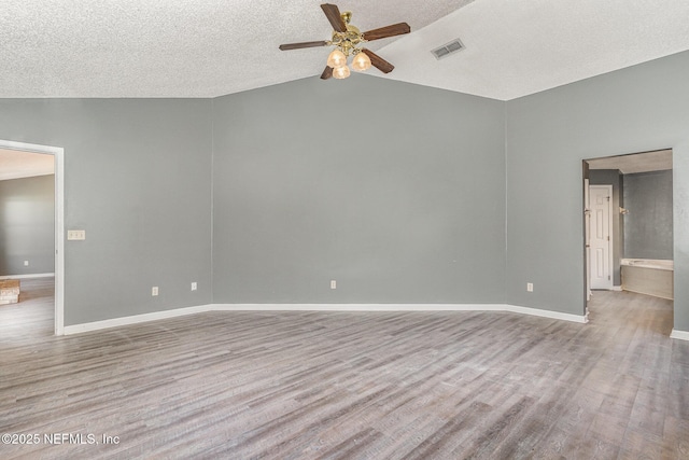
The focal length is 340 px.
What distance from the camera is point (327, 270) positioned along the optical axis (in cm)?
502

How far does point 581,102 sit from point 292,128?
3894 millimetres

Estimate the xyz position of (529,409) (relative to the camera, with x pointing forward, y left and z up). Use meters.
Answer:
(2.20, -1.20, -1.17)

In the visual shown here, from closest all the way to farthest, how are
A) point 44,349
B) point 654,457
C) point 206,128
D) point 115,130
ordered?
point 654,457 → point 44,349 → point 115,130 → point 206,128

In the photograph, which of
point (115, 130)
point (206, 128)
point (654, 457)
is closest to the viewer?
point (654, 457)

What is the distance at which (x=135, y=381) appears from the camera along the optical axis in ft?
8.56

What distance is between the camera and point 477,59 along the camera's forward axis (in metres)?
4.25

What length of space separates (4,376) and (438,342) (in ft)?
12.5

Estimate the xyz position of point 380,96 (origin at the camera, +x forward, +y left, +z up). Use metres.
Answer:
(5.07, -0.54, 2.00)

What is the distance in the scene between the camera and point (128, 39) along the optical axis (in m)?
2.98

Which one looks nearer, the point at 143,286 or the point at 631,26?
the point at 631,26

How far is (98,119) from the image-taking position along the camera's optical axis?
4.03 m

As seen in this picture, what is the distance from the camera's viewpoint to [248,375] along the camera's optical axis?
272 cm

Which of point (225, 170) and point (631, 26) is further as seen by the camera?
point (225, 170)

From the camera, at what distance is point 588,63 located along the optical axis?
3.99m

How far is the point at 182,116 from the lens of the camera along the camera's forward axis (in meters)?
4.68

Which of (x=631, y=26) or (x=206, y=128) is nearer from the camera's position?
(x=631, y=26)

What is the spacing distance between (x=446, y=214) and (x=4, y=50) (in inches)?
197

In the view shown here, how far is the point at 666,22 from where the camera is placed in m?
3.27

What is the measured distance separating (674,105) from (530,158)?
1.52m

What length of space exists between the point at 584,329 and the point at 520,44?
3397 millimetres

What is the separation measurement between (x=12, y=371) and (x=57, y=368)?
0.34 m

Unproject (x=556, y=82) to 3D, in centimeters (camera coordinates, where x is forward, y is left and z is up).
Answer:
(447, -279, 195)
